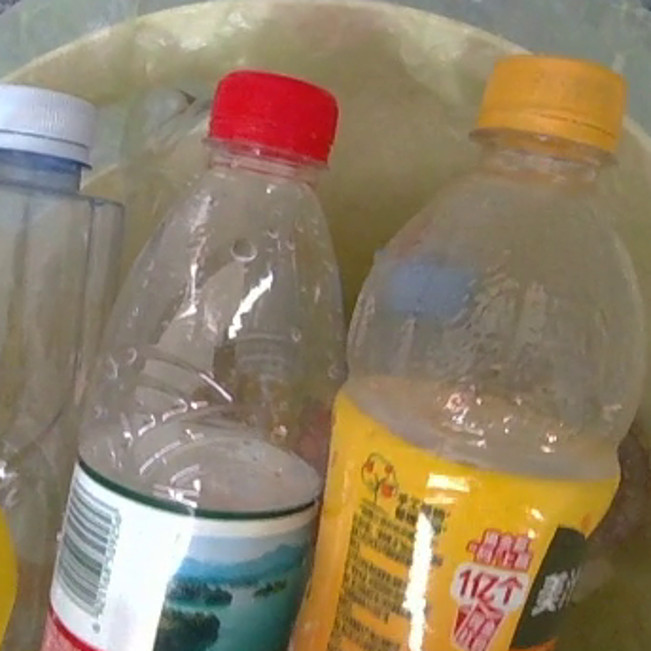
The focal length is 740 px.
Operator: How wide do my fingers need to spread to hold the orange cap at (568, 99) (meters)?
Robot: 0.017 m
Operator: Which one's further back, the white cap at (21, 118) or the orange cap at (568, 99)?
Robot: the white cap
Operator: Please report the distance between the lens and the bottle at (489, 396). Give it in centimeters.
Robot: 14.1 cm
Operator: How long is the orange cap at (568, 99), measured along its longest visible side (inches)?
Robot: 1.2 in
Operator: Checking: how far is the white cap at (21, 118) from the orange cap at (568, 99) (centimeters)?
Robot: 14.7 cm
